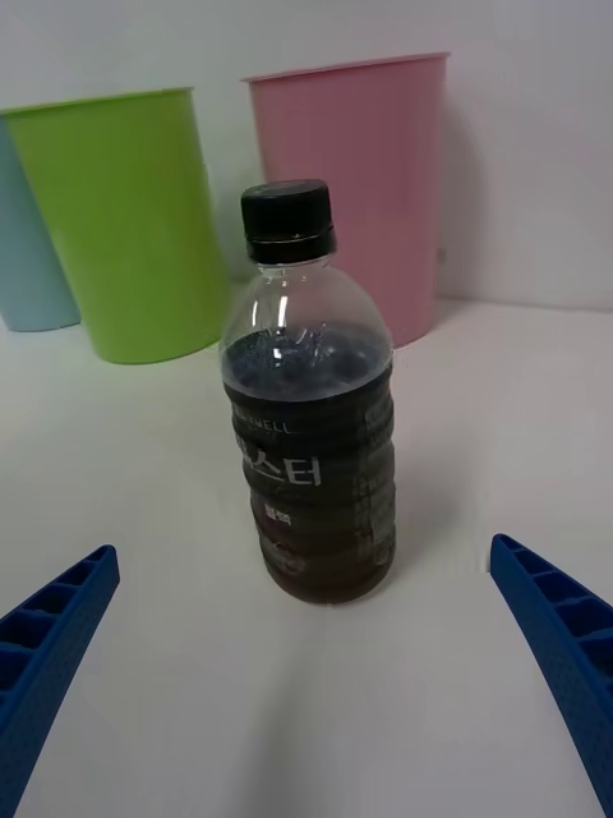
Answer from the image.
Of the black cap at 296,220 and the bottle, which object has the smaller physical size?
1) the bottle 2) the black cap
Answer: 2) the black cap
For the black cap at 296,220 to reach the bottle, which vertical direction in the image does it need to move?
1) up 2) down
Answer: 2) down
